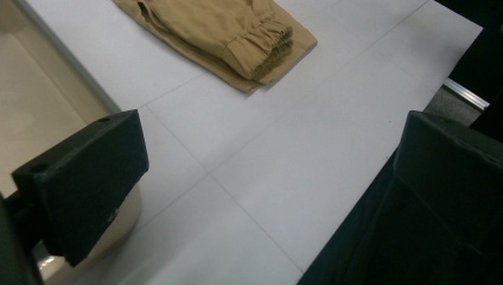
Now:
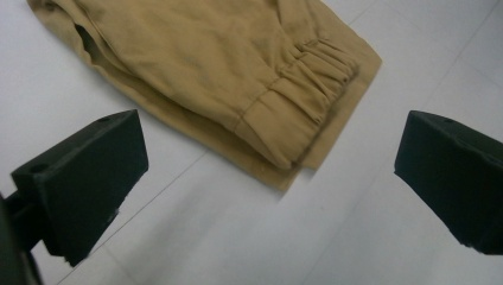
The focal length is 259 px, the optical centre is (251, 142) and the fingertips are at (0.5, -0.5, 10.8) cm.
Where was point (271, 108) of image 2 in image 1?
[242, 44]
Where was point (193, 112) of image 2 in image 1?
[200, 48]
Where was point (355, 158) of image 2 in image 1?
[294, 86]
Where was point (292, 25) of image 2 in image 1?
[259, 12]
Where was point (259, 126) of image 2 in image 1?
[234, 50]
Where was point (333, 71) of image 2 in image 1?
[277, 28]
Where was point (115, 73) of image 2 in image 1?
[158, 29]
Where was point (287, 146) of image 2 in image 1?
[249, 61]
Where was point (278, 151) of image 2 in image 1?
[244, 63]
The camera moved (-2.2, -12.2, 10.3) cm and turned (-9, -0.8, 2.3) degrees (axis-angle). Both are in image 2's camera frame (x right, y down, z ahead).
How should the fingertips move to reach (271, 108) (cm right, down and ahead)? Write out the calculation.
In image 1: (242, 44)
Lens distortion: small
Corrected for the turn = (242, 44) rotated by (9, 0.8, -2.3) degrees = (240, -5)
Parallax in y = -5 − 108 = -113 px
Pixels from centre = -5 − 142 = -147 px
Depth = (focal length × move down − pixels from centre × move ahead) ÷ parallax = (259 × (-12.2) − (-147) × 10.3) ÷ (-113) = (-3159.8 − (-1514.1)) ÷ (-113) = -1645.7 ÷ (-113) = 14.6 cm
Right of the camera = (x − centre x) × depth ÷ focal length = (271 − 251) × 14.6 ÷ 259 = 1.1 cm
Down from the camera = (y − centre y) × depth ÷ focal length = (108 − 142) × 14.6 ÷ 259 = -1.9 cm
From the fingertips = (right, down, depth) − fingertips = (1.1, -1.9, 14.6) − (0.5, -0.5, 10.8) = (0.6, -1.4, 3.8) cm
Would the fingertips close on that exact spot? no
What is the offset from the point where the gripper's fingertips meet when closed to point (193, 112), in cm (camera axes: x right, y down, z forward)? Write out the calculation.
In image 1: (200, 48)
Lens distortion: small
Corrected for the turn = (200, 48) rotated by (9, 0.8, -2.3) degrees = (195, 1)
Parallax in y = 1 − 112 = -111 px
Pixels from centre = 1 − 142 = -141 px
Depth = (focal length × move down − pixels from centre × move ahead) ÷ parallax = (259 × (-12.2) − (-141) × 10.3) ÷ (-111) = (-3159.8 − (-1452.3)) ÷ (-111) = -1707.5 ÷ (-111) = 15.4 cm
Right of the camera = (x − centre x) × depth ÷ focal length = (193 − 251) × 15.4 ÷ 259 = -3.4 cm
Down from the camera = (y − centre y) × depth ÷ focal length = (112 − 142) × 15.4 ÷ 259 = -1.8 cm
From the fingertips = (right, down, depth) − fingertips = (-3.4, -1.8, 15.4) − (0.5, -0.5, 10.8) = (-3.9, -1.3, 4.6) cm
Would the fingertips close on that exact spot? no
